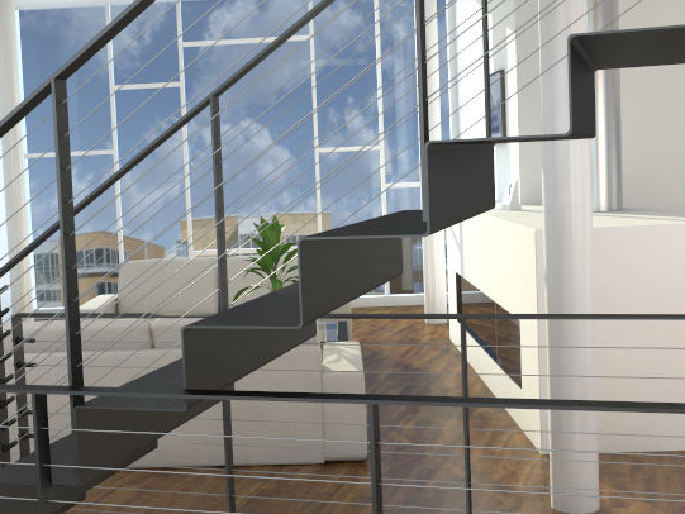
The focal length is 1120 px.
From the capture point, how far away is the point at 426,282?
770 centimetres

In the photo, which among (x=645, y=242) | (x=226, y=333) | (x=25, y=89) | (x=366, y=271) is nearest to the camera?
(x=226, y=333)

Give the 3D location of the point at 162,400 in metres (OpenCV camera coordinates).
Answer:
(-0.37, 0.29, 2.27)

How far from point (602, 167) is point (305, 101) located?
3716 millimetres

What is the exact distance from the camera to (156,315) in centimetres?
325

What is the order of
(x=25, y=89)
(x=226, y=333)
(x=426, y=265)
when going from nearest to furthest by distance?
(x=226, y=333) < (x=426, y=265) < (x=25, y=89)

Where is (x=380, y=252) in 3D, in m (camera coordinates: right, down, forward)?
(0.09, -0.01, 2.73)

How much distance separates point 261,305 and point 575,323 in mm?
1435

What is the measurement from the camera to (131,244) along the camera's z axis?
864 cm

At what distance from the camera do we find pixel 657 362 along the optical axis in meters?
4.29

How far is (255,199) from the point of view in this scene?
864 cm

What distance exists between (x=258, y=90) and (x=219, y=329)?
21.0 ft

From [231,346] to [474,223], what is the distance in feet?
11.5

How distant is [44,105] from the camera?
28.0ft

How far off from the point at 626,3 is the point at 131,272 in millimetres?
3249

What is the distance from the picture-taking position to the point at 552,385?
11.8 ft

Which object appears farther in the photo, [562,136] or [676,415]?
[676,415]

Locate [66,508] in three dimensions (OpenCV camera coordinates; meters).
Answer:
(-0.79, 0.73, 3.18)

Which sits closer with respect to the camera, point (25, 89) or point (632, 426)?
point (632, 426)

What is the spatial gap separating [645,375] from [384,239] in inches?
74.4

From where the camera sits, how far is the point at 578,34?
1.93 m

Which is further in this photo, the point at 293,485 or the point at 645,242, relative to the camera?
the point at 645,242

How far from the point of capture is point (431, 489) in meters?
3.89
